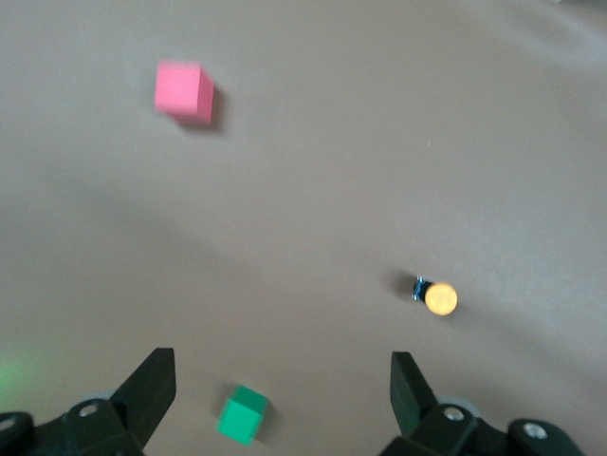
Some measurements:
- green cube pixel: (242, 414)
- line length the point at (242, 436) to the point at (477, 73): 603 millimetres
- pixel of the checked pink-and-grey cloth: not in view
